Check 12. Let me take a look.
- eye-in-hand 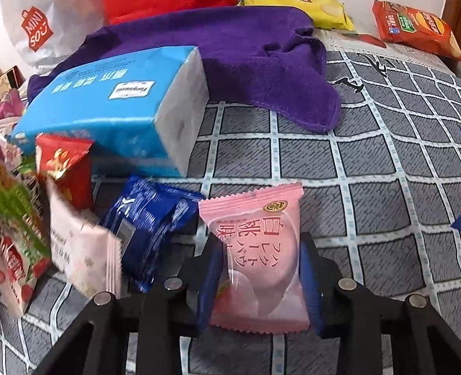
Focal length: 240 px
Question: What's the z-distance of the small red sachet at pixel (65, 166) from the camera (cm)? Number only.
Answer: 11.9

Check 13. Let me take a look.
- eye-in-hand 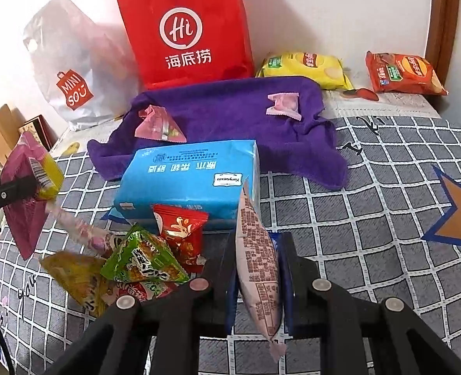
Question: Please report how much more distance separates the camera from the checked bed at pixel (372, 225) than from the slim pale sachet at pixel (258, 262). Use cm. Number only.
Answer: 13.2

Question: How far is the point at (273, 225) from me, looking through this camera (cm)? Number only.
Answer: 25.1

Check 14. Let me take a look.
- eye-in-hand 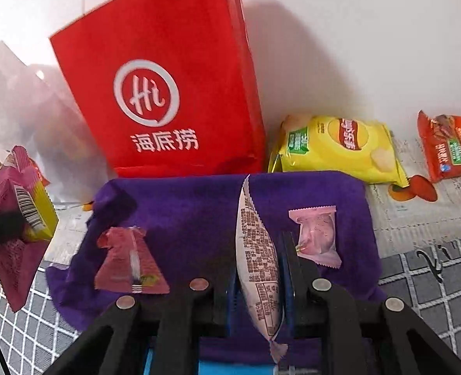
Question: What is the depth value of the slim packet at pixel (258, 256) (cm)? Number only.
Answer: 9.1

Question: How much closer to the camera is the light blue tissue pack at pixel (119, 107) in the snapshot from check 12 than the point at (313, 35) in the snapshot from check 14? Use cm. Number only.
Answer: 15.4

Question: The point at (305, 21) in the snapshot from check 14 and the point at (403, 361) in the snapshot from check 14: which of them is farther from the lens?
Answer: point at (305, 21) in the snapshot from check 14

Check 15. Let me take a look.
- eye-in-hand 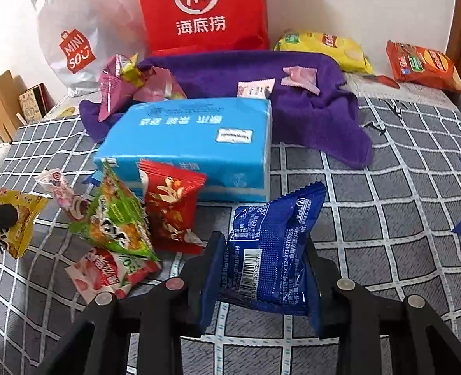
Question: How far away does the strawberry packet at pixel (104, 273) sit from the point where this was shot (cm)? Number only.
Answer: 15.6

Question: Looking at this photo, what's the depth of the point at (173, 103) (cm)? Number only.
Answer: 22.1

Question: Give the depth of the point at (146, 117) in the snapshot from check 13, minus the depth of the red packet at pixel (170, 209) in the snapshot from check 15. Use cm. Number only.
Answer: 18.5

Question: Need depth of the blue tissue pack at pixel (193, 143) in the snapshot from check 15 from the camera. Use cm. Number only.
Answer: 18.1

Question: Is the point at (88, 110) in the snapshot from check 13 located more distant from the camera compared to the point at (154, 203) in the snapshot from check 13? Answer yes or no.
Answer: Yes

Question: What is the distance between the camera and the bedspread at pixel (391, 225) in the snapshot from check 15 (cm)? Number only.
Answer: 17.0

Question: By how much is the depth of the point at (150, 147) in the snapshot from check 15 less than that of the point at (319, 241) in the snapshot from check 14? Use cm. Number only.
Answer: 3.4

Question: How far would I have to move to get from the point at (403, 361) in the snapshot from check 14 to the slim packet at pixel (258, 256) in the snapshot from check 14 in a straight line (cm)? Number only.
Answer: 6.5

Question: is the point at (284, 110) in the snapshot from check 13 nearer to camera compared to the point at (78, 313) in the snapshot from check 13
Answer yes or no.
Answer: No

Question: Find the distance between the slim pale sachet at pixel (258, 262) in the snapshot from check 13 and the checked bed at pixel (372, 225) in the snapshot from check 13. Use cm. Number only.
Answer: 19.2

